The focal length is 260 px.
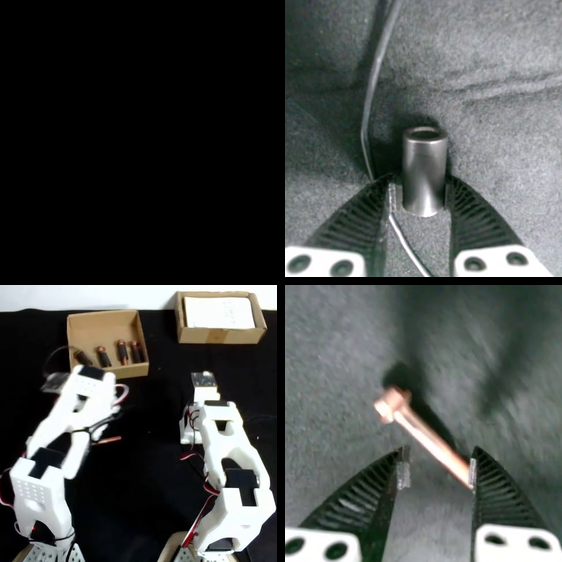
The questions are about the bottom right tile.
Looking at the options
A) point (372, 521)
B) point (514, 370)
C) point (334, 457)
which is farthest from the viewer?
point (334, 457)

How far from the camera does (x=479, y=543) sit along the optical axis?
2.91 inches

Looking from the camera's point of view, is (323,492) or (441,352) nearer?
(441,352)

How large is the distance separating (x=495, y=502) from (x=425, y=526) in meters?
0.092

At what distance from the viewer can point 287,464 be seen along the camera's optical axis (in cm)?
16.7

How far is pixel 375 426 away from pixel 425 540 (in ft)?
0.291

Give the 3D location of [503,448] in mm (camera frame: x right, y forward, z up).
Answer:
(42, 138, -13)

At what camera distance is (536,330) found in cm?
11.1

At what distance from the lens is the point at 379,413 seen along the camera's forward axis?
139mm

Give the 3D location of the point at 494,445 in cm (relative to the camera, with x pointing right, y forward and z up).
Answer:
(3.7, 13.8, -1.1)

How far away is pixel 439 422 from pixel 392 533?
0.302 feet

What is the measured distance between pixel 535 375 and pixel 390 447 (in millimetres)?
84

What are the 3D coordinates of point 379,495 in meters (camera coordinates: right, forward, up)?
(-0.016, 0.098, -0.027)

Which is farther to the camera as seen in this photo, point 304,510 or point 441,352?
point 304,510

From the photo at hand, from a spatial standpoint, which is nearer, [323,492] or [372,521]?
[372,521]

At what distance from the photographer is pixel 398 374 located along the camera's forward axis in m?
0.129

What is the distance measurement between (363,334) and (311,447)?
3.00 inches

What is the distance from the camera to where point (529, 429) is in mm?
131

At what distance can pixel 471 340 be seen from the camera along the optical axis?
0.116m

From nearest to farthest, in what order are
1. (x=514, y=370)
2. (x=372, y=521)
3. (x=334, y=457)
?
(x=372, y=521), (x=514, y=370), (x=334, y=457)

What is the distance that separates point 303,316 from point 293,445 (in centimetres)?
7.5

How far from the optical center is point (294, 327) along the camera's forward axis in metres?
0.127

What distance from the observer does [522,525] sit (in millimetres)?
83
